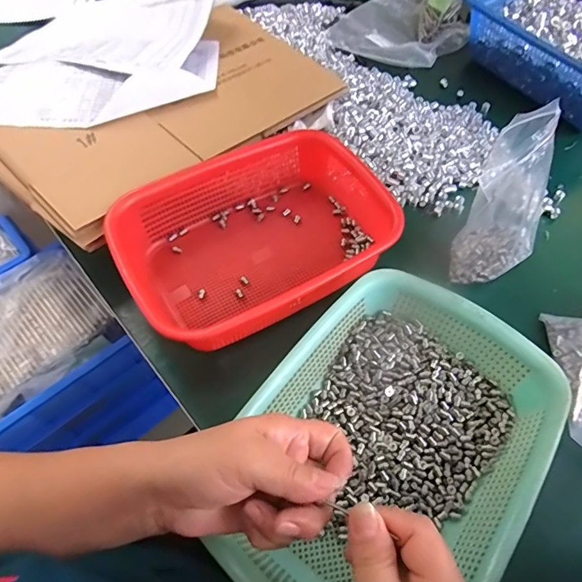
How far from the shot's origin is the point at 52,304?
2.899ft

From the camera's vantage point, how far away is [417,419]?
0.393 metres

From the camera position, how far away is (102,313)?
88.4 cm

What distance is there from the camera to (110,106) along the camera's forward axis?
1.841 ft

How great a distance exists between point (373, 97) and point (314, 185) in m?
0.201

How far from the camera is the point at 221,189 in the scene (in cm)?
54.8

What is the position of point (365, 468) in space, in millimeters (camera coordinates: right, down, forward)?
(69, 163, 377)

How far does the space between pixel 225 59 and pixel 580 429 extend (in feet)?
2.153

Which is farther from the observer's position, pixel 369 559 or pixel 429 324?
pixel 429 324

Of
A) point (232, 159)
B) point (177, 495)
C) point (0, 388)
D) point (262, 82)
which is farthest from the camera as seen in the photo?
point (0, 388)

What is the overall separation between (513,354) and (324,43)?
0.601m

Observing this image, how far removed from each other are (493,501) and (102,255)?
1.508ft

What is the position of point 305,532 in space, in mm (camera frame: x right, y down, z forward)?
(8, 140, 241)

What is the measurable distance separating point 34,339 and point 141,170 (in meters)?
0.471

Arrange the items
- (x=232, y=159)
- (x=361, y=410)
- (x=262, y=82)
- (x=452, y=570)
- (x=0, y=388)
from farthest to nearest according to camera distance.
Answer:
(x=0, y=388), (x=262, y=82), (x=232, y=159), (x=361, y=410), (x=452, y=570)

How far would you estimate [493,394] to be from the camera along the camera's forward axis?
402mm

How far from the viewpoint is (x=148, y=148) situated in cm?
58.0

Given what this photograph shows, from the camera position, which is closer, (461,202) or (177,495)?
(177,495)

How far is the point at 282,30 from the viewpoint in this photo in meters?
0.757

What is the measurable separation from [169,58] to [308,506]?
59.3 cm

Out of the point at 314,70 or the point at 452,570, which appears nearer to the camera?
the point at 452,570

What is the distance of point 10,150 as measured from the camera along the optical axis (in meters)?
0.548

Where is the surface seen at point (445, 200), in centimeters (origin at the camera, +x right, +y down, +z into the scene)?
(20.9, -12.0, 57.5)
